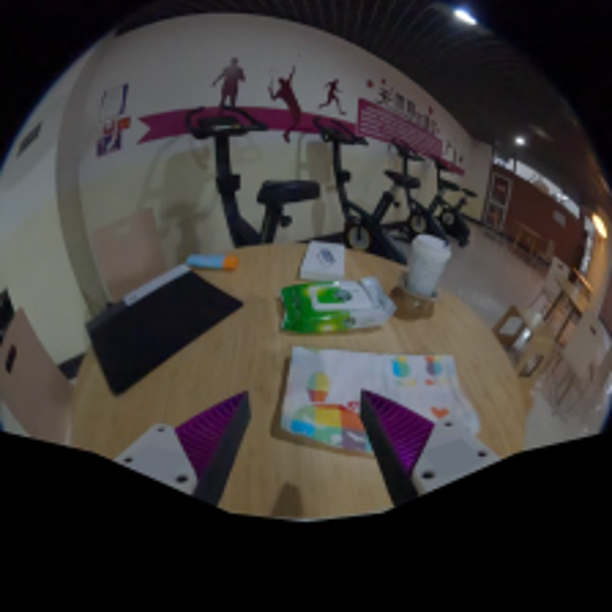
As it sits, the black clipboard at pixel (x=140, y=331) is 1.8 cm tall.
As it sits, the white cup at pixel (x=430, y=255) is 15.3 cm tall.
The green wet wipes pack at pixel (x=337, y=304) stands 4.3 cm high.
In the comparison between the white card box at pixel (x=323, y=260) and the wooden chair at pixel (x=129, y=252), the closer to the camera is the white card box.
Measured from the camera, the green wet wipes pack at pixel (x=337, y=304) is 43.9 cm away.
